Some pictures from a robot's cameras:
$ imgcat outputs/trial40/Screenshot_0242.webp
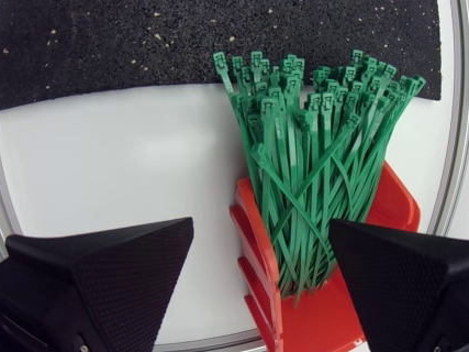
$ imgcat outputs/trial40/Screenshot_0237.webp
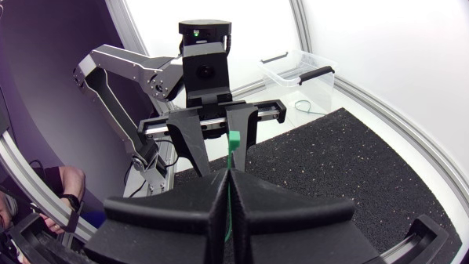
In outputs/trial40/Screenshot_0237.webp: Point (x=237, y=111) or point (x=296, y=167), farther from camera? point (x=296, y=167)
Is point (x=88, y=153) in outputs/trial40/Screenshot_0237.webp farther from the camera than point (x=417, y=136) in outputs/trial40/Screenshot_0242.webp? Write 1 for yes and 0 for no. 1
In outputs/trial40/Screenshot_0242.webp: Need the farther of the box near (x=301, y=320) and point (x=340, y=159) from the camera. the box near (x=301, y=320)
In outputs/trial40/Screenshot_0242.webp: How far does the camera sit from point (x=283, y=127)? 6.1 inches
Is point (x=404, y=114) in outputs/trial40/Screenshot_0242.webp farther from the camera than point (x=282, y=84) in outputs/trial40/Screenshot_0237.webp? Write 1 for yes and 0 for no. 0
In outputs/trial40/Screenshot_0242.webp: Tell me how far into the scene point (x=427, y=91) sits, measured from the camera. 10.4 inches
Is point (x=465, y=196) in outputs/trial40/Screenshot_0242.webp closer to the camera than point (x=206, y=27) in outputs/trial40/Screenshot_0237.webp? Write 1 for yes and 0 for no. 0
